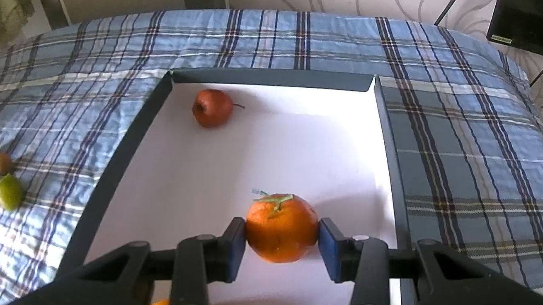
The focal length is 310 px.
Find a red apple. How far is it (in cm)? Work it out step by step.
Pixel: (212, 107)
Edge pixels: (197, 122), (227, 93)
Span in the image = sqrt((227 - 197)^2 + (122 - 93)^2) = 42 px
Physical span: about 3.3 cm
Distance from the camera = focal length * physical span / span in the image = 310 * 3.3 / 42 = 24.4 cm
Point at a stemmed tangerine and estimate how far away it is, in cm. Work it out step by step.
Pixel: (282, 229)
Edge pixels: (280, 262), (283, 193)
Span in the image = sqrt((283 - 280)^2 + (262 - 193)^2) = 69 px
Physical span: about 3.2 cm
Distance from the camera = focal length * physical span / span in the image = 310 * 3.2 / 69 = 14.4 cm
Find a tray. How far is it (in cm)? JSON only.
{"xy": [142, 127], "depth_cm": 21.1}
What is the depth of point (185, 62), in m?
0.329
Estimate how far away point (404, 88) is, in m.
0.283
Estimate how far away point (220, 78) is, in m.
0.247
